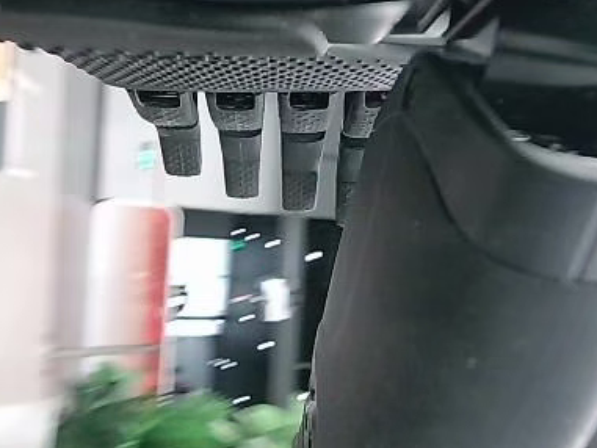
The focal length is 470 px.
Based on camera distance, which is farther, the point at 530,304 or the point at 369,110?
the point at 369,110

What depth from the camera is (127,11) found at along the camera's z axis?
54mm

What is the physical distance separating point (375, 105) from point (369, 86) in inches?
0.79

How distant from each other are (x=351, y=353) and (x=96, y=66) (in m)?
0.066

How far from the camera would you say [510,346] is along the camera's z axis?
0.186 ft

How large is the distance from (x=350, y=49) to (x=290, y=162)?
0.077 meters

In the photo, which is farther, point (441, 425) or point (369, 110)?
point (369, 110)

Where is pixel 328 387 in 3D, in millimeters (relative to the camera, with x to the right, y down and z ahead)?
(5, 27, 77)

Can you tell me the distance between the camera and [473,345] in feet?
0.189

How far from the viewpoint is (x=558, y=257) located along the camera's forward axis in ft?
0.168

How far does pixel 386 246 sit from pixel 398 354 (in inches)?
0.57

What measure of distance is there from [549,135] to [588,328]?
0.075 feet

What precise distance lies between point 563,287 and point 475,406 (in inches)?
0.74

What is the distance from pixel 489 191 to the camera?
0.168 ft

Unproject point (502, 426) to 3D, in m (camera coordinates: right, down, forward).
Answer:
(0.026, 0.025, 0.061)

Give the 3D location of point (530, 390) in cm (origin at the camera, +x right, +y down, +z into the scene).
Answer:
(2.8, 2.0, 5.9)

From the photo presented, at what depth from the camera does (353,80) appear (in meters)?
0.093

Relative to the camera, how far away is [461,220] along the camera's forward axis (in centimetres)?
5.4

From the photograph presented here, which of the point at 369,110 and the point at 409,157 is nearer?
the point at 409,157

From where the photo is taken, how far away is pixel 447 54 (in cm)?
6.3

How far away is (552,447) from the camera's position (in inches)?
2.47
